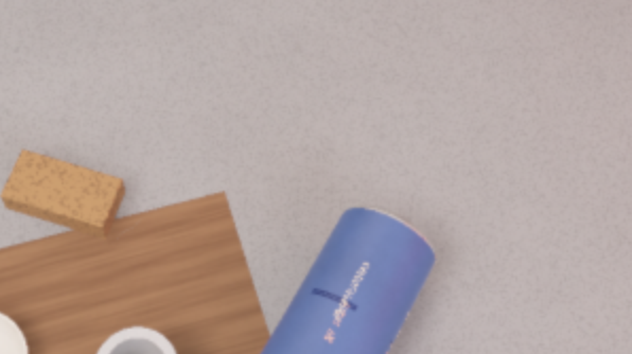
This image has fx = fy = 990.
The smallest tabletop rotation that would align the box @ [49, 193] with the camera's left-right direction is 16°.
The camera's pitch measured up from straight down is 27°.
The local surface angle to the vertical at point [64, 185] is 90°.
